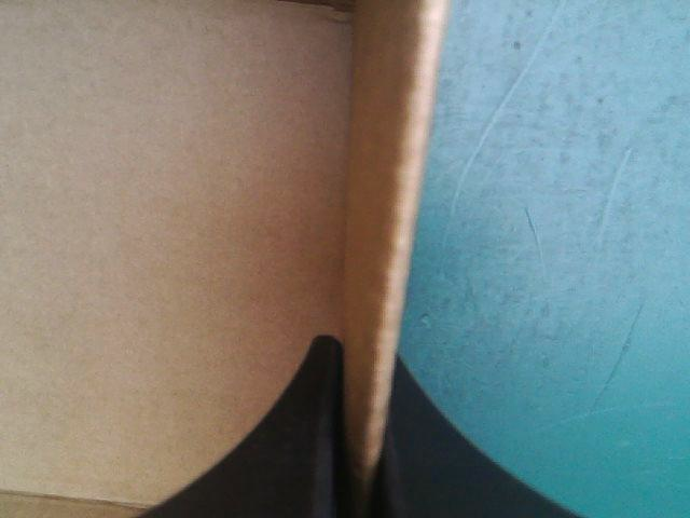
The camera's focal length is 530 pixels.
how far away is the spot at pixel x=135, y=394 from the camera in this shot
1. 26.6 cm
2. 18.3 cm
2.
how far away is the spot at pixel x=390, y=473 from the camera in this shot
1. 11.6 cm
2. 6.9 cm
2.
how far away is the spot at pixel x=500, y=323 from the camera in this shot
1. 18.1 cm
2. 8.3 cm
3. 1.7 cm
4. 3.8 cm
1.
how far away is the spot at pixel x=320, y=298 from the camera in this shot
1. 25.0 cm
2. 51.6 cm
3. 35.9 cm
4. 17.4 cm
4.
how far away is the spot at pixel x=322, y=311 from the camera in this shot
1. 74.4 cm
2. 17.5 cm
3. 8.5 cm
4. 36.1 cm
2.
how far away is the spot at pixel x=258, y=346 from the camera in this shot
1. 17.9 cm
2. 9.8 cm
1.
